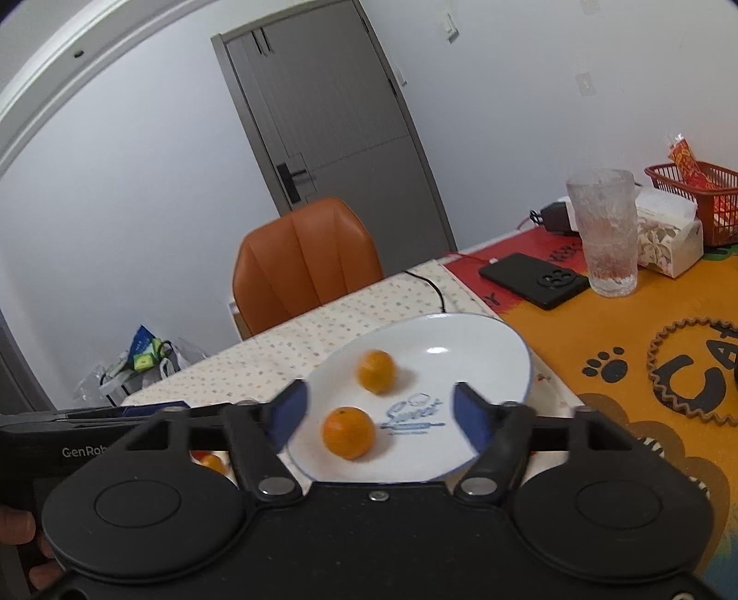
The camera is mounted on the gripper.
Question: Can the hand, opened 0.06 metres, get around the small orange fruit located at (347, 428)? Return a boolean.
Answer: True

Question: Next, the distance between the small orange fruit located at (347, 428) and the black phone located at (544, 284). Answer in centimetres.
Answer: Close to 28 centimetres.

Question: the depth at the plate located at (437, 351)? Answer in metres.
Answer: I'd estimate 0.33 metres.

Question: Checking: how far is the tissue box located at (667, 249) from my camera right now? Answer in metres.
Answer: Estimated at 0.27 metres.

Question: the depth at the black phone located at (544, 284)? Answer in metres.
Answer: Depth: 0.37 metres.

